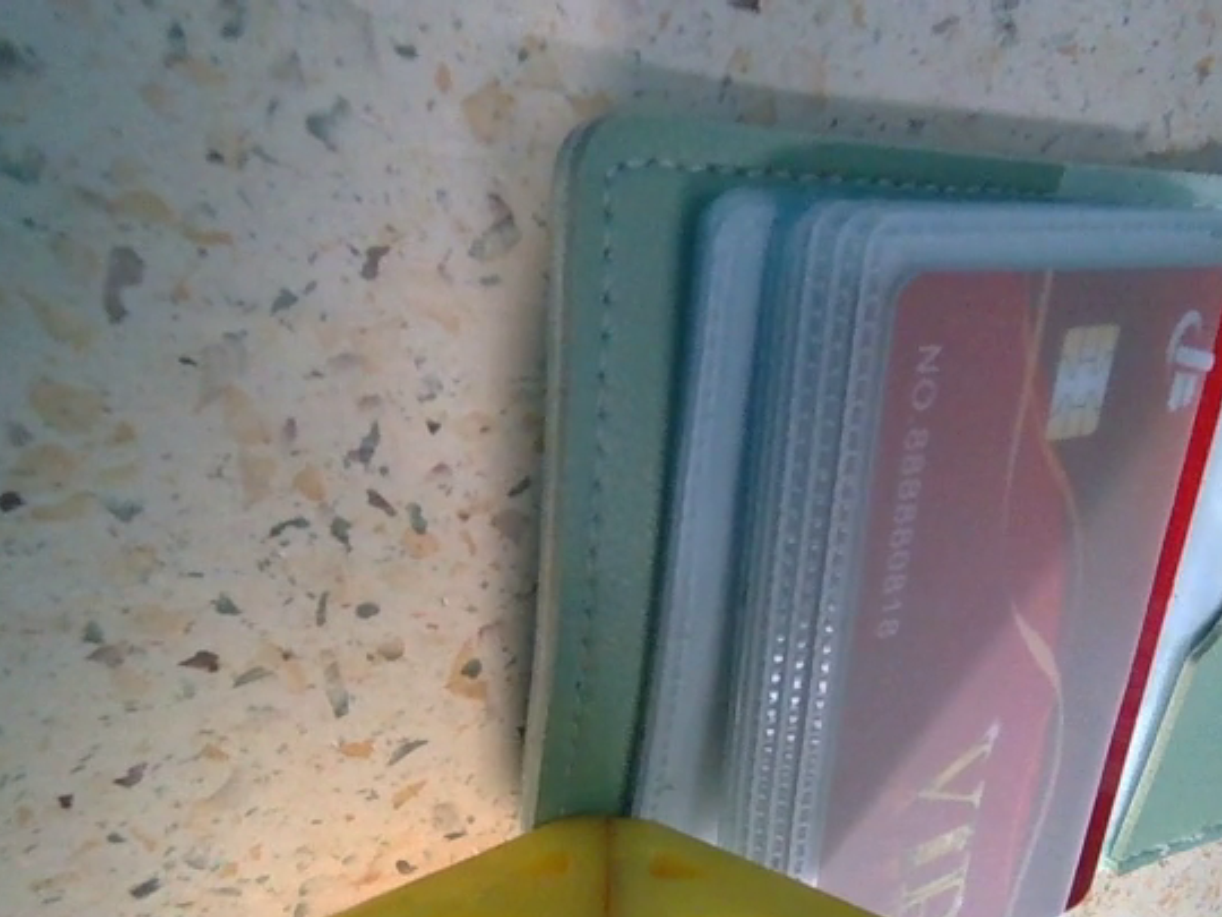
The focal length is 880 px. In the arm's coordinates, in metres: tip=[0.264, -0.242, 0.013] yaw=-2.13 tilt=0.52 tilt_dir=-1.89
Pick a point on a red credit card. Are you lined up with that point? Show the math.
Red credit card: pixel (1044, 395)
Where the gripper would land: (591, 845)
Error right in the picture ≈ 0.039 m
Error up in the picture ≈ 0.049 m
Picture right, in the arm's axes = (cos(yaw), sin(yaw)) = (cos(-2.13), sin(-2.13)) = (-0.531, -0.848)
Picture up, in the arm's axes = (-sin(yaw), cos(yaw)) = (0.848, -0.531)
Move = error right × picture right + error up × picture up = 0.039 × (-0.531, -0.848) + 0.049 × (0.848, -0.531) = (0.021, -0.059) m
New position = tip + move = (0.264, -0.242) + (0.021, -0.059) = (0.285, -0.301) m
Distance to move = √(0.021² + (-0.059)²) = 0.063 m
Lined up (within 0.02 m)? 0.063 ≥ 0.02, so no
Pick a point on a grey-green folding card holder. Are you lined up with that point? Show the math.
Grey-green folding card holder: pixel (637, 180)
Where the gripper would land: (591, 845)
Error right in the picture ≈ 0.003 m
Error up in the picture ≈ 0.068 m
Picture right, in the arm's axes = (cos(yaw), sin(yaw)) = (cos(-2.13), sin(-2.13)) = (-0.531, -0.848)
Picture up, in the arm's axes = (-sin(yaw), cos(yaw)) = (0.848, -0.531)
Move = error right × picture right + error up × picture up = 0.003 × (-0.531, -0.848) + 0.068 × (0.848, -0.531) = (0.056, -0.039) m
New position = tip + move = (0.264, -0.242) + (0.056, -0.039) = (0.320, -0.281) m
Distance to move = √(0.056² + (-0.039)²) = 0.068 m
Lined up (within 0.02 m)? 0.068 ≥ 0.02, so no
